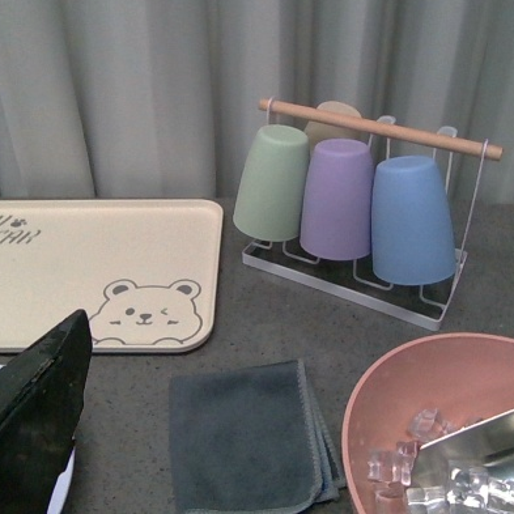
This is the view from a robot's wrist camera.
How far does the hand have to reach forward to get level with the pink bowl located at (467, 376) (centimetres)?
Estimated 19.6 cm.
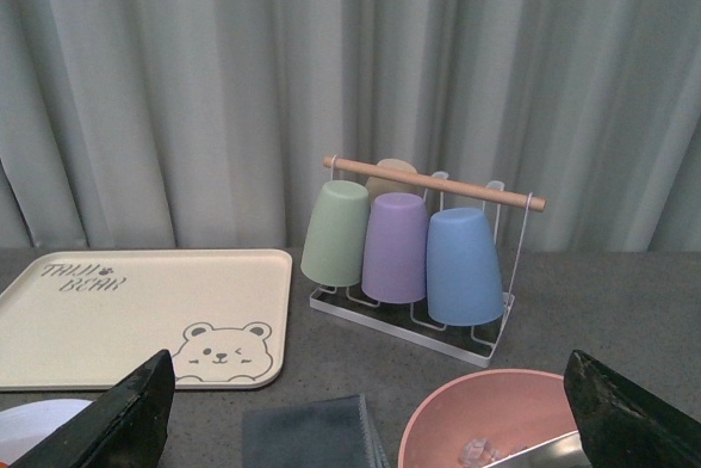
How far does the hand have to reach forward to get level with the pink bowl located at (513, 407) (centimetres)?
Estimated 19.6 cm.
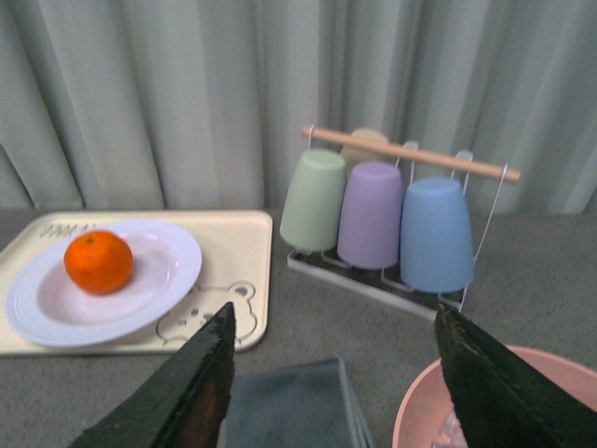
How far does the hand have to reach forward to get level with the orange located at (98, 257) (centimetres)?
Estimated 28.6 cm.
